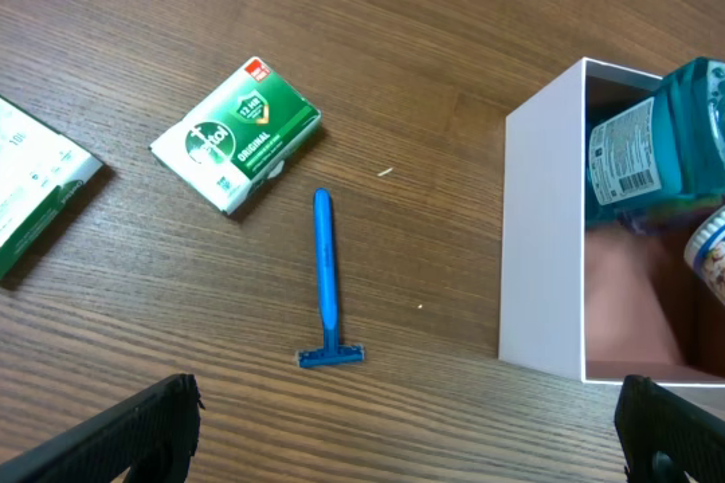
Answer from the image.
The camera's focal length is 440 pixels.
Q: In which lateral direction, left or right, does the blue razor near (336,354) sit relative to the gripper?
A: Left
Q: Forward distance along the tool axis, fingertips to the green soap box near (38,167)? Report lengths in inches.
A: 5.9 in
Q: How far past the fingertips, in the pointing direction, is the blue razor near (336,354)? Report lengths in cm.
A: 14.6 cm
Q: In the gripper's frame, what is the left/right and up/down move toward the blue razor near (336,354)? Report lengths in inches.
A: Left: 1.8 in, down: 4.5 in
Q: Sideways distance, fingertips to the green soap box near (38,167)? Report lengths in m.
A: Left: 0.195 m
